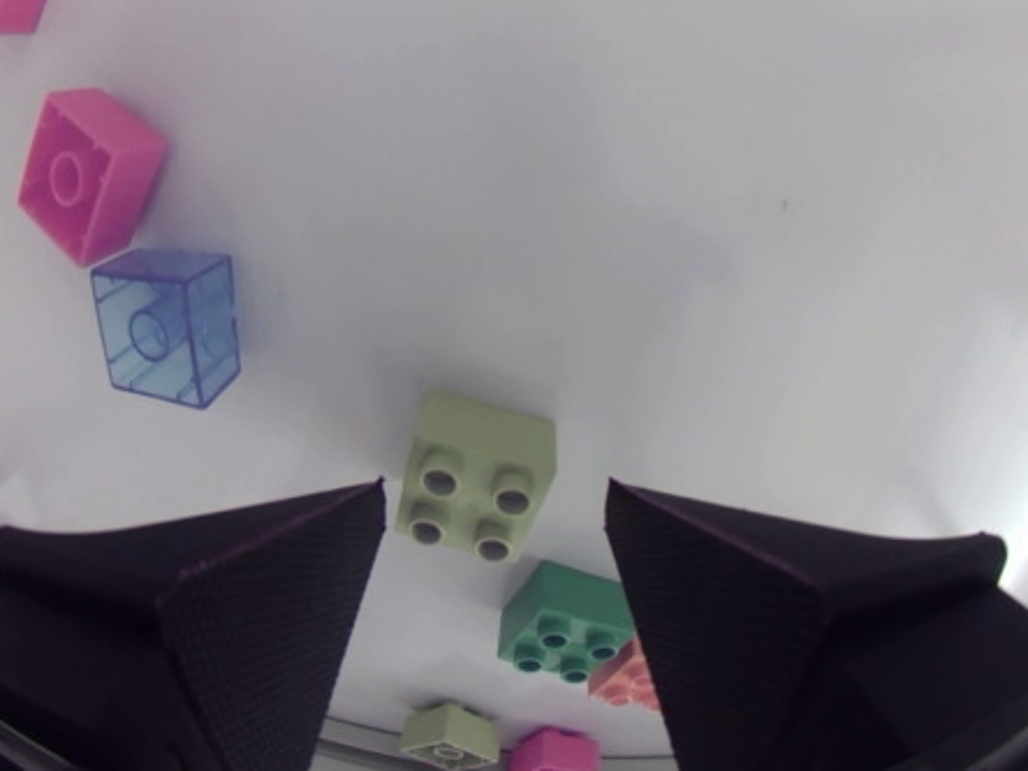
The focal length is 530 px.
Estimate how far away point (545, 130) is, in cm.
9.7
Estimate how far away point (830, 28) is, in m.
0.08
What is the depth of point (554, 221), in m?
0.10
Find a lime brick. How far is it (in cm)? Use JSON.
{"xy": [475, 478], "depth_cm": 11.1}
